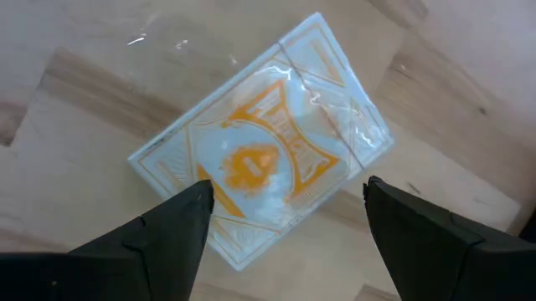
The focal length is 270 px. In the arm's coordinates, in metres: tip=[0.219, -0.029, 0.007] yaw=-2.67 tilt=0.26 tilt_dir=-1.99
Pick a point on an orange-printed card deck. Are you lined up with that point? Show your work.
Orange-printed card deck: at (260, 159)
Spot straight below the gripper: (285, 186)
Offset right in the picture ≈ -0.011 m
Offset up in the picture ≈ 0.012 m
Picture right, in the arm's axes = (cos(yaw), sin(yaw)) = (cos(-2.67), sin(-2.67)) = (-0.891, -0.454)
Picture up, in the arm's axes = (-sin(yaw), cos(yaw)) = (0.454, -0.891)
Move = offset right × picture right + offset up × picture up = -0.011 × (-0.891, -0.454) + 0.012 × (0.454, -0.891) = (0.015, -0.006) m
New position = tip + move = (0.219, -0.029) + (0.015, -0.006) = (0.234, -0.035) m
Length of the move = √(0.015² + (-0.006)²) = 0.016 m
Lined up (within 0.02 m)? 0.016 < 0.02, so yes
